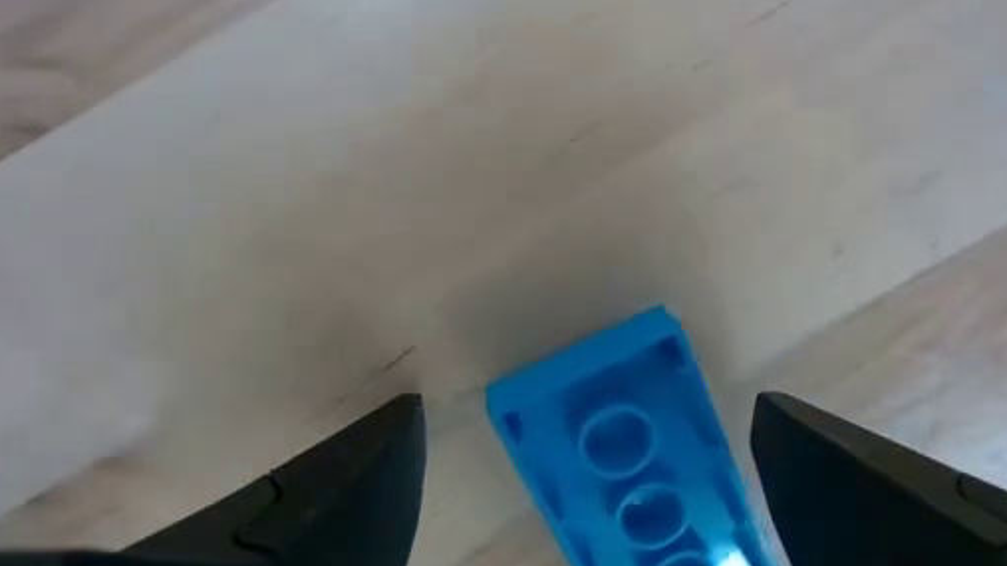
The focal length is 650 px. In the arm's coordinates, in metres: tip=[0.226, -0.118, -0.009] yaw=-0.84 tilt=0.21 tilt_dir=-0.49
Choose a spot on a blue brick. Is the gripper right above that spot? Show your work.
Blue brick: at (642, 483)
Where the gripper would land: (601, 424)
Offset right in the image ≈ 0.005 m
Offset up in the image ≈ -0.008 m
Image right, in the arm's axes = (cos(yaw), sin(yaw)) = (cos(-0.84), sin(-0.84)) = (0.667, -0.745)
Image up, in the arm's axes = (-sin(yaw), cos(yaw)) = (0.745, 0.667)
Move = offset right · image right + offset up · image up = 0.005 · (0.667, -0.745) + (-0.008) · (0.745, 0.667) = (-0.003, -0.009) m
Target = tip + move = (0.226, -0.118) + (-0.003, -0.009) = (0.223, -0.127) m
Distance to move = √((-0.003)² + (-0.009)²) = 0.009 m
Lined up (within 0.02 m)? 0.009 < 0.02, so yes
